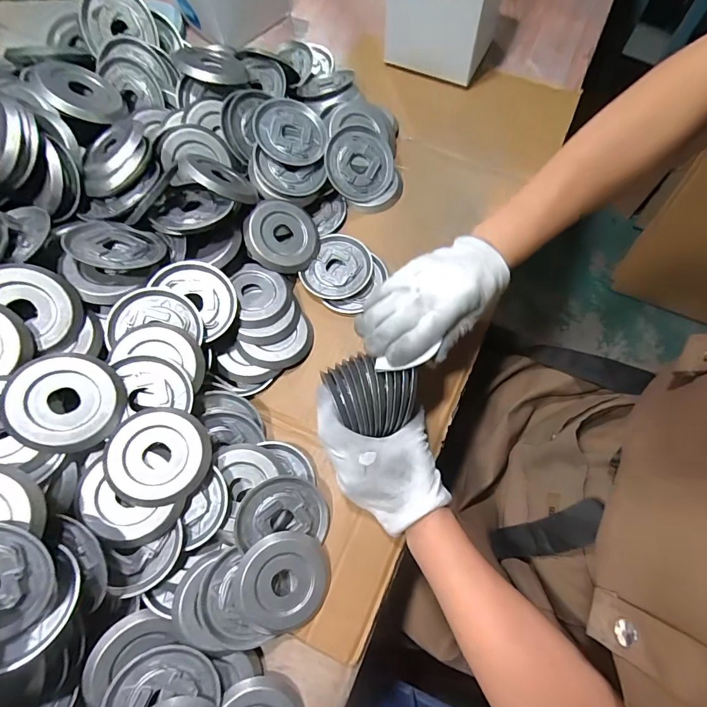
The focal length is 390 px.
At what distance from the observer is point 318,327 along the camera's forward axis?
17.93 inches

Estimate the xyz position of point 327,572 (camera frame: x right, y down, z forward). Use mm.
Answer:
(-23, 206, 354)

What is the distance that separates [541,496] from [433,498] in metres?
0.14

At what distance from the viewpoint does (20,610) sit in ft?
0.94

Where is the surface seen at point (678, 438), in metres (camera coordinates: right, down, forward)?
(0.185, 0.048, 0.208)

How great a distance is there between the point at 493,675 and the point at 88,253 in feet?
1.63

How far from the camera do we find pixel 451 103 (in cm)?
57.3

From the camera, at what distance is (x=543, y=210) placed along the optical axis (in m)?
0.36

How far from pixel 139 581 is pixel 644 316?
148.4 cm

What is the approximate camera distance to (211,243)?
446 mm

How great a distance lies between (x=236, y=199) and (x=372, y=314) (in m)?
0.20

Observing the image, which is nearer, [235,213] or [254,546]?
[254,546]

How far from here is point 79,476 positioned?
1.154 feet

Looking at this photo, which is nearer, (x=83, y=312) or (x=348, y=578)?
(x=348, y=578)

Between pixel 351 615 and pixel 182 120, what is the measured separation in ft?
1.89

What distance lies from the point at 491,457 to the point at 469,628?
223 millimetres

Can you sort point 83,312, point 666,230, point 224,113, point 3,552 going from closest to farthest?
1. point 3,552
2. point 83,312
3. point 224,113
4. point 666,230

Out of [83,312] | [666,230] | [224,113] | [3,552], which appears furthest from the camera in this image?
[666,230]

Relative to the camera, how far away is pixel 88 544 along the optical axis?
12.52 inches

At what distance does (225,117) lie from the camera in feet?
1.64

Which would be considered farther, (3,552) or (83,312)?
(83,312)

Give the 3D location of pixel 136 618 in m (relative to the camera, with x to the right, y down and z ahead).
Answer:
(-0.184, 0.227, 0.329)

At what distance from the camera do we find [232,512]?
36.4 centimetres
